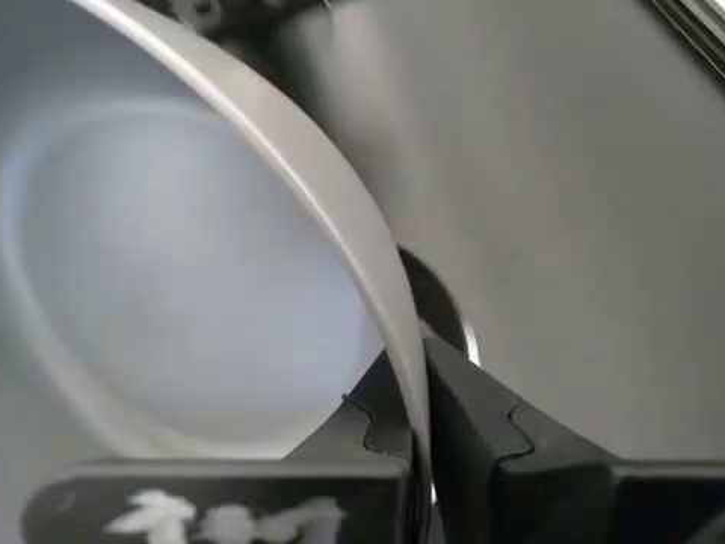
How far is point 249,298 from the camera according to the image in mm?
136

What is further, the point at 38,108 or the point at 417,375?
the point at 38,108

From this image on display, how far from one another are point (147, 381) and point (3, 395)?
4.3cm

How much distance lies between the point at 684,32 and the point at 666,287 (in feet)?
0.71

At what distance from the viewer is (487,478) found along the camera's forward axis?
0.06 meters

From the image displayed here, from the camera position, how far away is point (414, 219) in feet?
1.19

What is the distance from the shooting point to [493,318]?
1.038ft

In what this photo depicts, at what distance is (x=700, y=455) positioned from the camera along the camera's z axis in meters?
0.26

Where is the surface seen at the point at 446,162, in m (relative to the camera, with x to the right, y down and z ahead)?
(0.064, -0.084, 0.378)

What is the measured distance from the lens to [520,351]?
0.994ft

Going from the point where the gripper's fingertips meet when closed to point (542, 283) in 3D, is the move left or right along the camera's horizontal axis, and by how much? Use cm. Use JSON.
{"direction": "right", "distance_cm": 10.5}

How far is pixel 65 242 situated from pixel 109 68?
0.05m

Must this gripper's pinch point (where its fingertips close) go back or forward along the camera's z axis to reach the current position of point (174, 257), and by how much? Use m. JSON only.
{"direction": "forward", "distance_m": 0.029}

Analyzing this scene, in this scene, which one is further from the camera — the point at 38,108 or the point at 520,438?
the point at 38,108

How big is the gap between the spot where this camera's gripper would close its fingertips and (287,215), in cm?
4.8

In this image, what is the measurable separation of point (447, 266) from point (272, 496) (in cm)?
31.2

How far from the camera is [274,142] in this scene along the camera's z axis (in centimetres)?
7.1

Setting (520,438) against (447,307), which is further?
(447,307)

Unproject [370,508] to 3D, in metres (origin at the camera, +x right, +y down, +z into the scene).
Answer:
(0.001, 0.018, 0.036)

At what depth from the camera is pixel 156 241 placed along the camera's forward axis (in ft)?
0.45

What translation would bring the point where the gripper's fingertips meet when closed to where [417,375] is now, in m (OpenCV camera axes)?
(-0.003, -0.002, -0.026)

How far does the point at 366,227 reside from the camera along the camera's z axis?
0.09m

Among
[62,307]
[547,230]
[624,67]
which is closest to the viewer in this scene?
[62,307]

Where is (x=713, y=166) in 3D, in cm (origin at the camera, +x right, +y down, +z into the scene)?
(23.4, -7.0, 32.2)

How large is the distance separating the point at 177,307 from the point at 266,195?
47mm

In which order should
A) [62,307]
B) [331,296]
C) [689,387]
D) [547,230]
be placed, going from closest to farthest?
[331,296]
[62,307]
[689,387]
[547,230]

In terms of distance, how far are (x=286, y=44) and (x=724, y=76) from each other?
0.37 m
